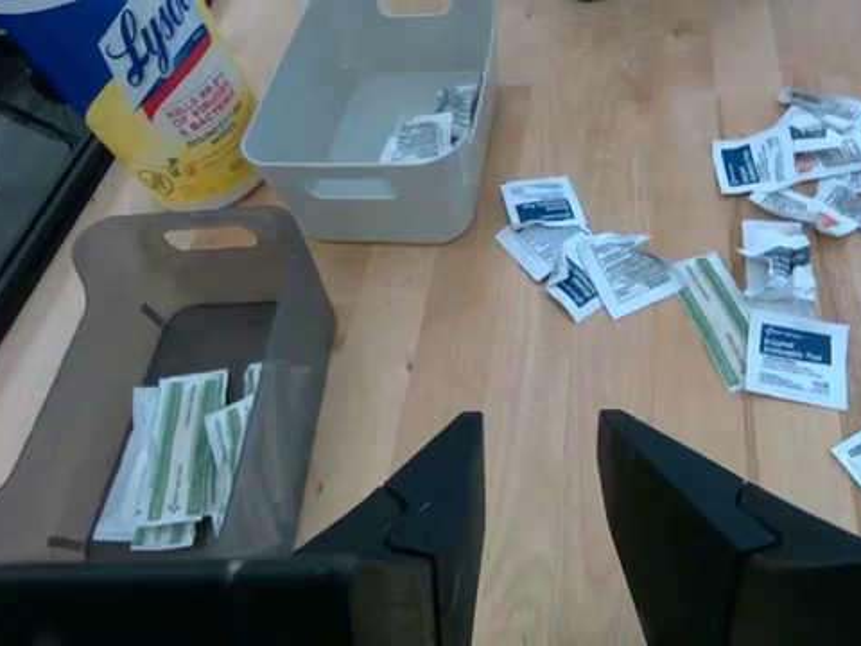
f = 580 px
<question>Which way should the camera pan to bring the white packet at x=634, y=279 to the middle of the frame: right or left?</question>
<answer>Right.</answer>
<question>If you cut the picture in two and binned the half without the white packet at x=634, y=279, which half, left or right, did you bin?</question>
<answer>Left.</answer>
